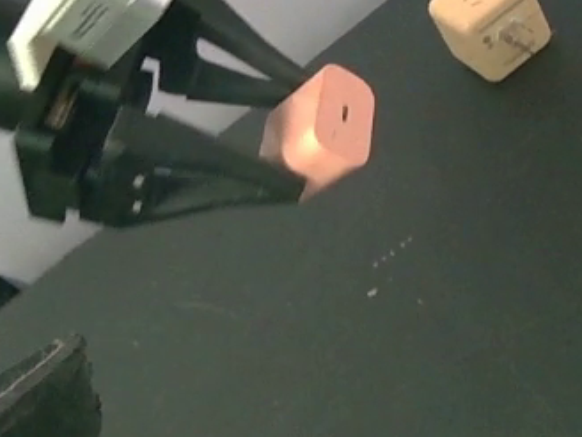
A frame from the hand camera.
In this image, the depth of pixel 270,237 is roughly 518 millimetres.
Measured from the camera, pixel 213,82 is 311 millimetres away.
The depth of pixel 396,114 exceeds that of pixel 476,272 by 126 millimetres.
